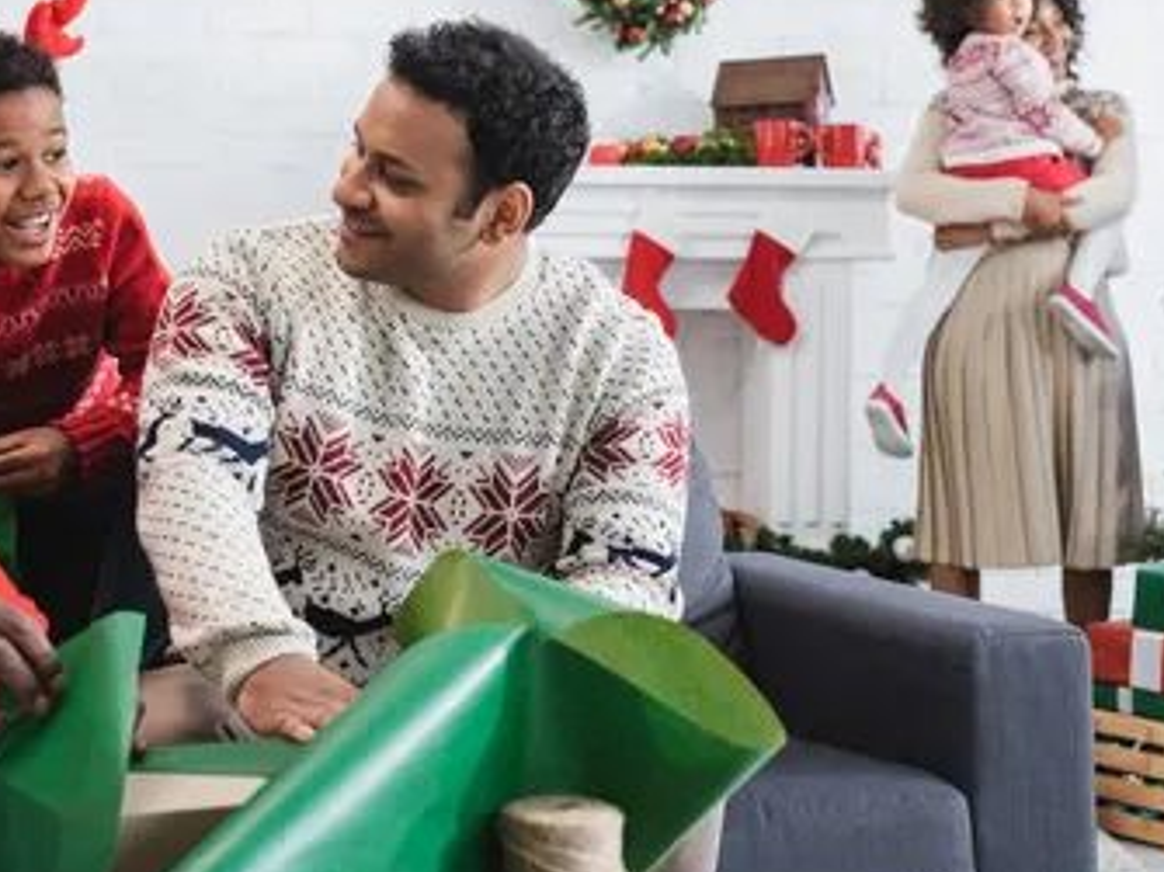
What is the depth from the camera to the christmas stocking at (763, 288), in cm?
480.1
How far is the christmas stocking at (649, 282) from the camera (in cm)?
474.2
